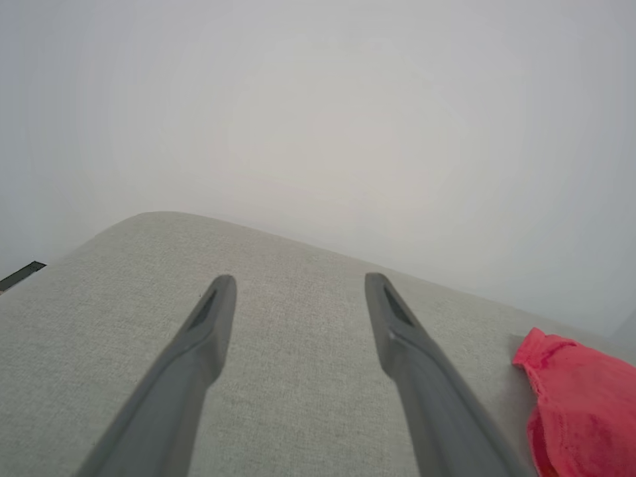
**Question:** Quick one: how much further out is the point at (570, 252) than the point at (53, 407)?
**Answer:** roughly 47.6 cm

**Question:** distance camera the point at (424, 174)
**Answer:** roughly 60.3 cm

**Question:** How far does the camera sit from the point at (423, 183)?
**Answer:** roughly 61.0 cm

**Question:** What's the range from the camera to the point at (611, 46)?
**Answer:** roughly 50.5 cm

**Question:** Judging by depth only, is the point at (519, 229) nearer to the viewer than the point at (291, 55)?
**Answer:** no

